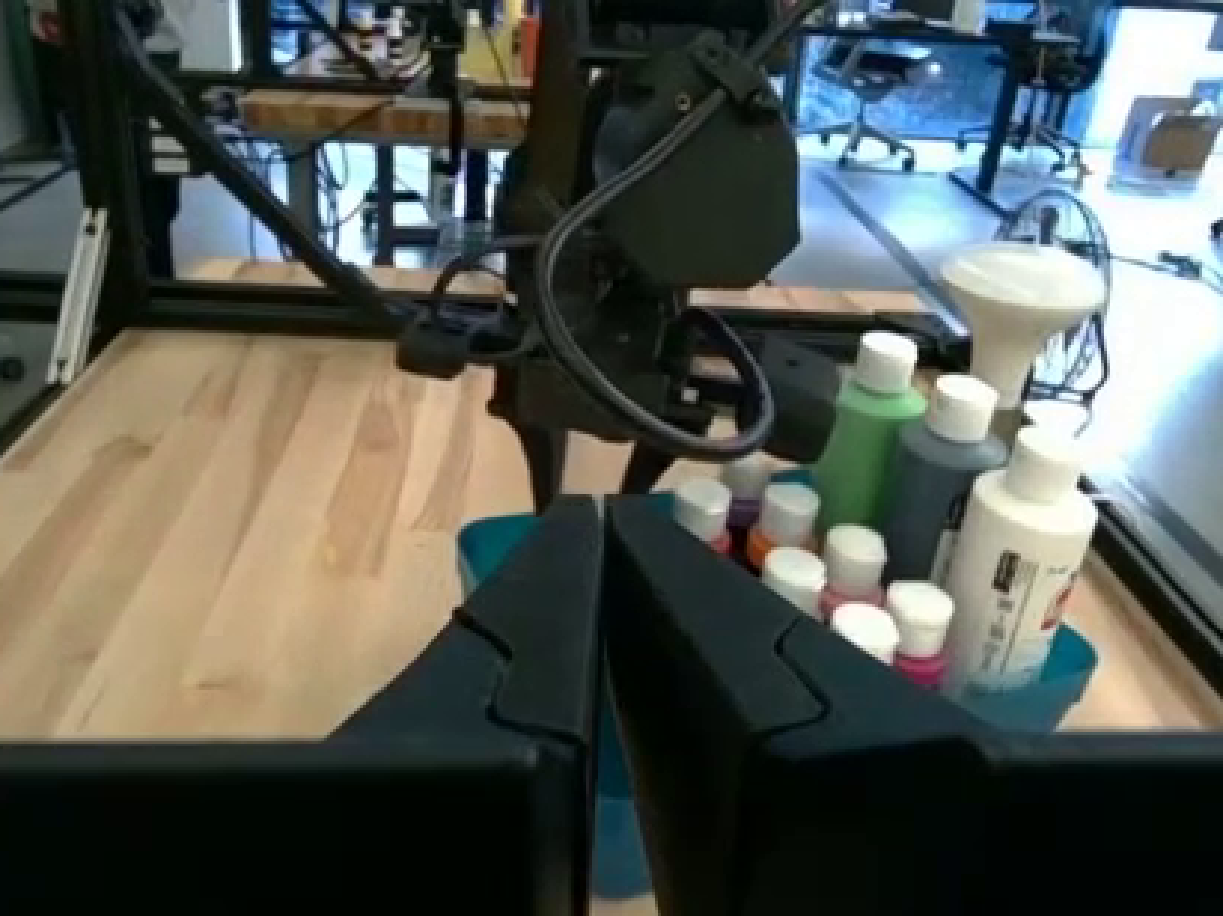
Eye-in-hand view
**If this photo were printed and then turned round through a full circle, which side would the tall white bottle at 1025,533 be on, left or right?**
Right.

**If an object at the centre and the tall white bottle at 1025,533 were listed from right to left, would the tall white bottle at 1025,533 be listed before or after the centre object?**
Before.

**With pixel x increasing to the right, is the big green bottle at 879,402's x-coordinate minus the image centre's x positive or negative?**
Positive.

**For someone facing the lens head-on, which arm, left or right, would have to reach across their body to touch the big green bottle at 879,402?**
Right.

